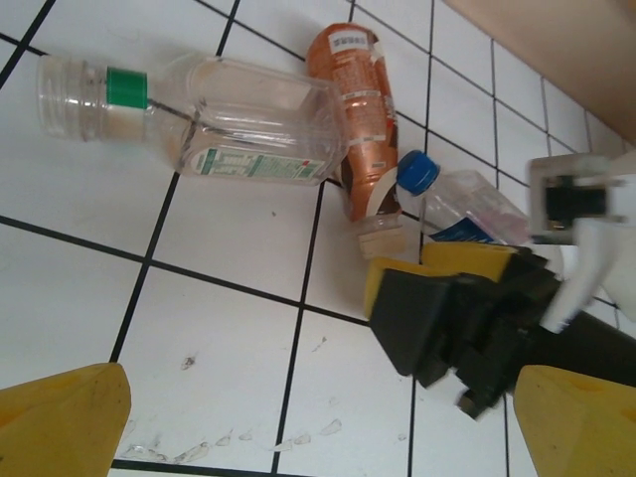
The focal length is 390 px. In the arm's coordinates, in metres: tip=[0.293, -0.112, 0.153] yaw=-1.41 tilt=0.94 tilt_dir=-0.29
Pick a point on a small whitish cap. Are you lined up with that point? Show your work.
Small whitish cap: pixel (383, 242)
Going straight down, the gripper lands at: (183, 383)
Gap right in the image ≈ 0.121 m
Gap up in the image ≈ 0.094 m
Image right, in the arm's axes = (cos(yaw), sin(yaw)) = (cos(-1.41), sin(-1.41)) = (0.160, -0.987)
Image up, in the arm's axes = (-sin(yaw), cos(yaw)) = (0.987, 0.160)
Move = gap right × image right + gap up × image up = 0.121 × (0.160, -0.987) + 0.094 × (0.987, 0.160) = (0.112, -0.104) m
New position = tip + move = (0.293, -0.112) + (0.112, -0.104) = (0.405, -0.216) m
Distance to move = √(0.112² + (-0.104)²) = 0.153 m
Lined up (within 0.02 m)? 0.153 ≥ 0.02, so no
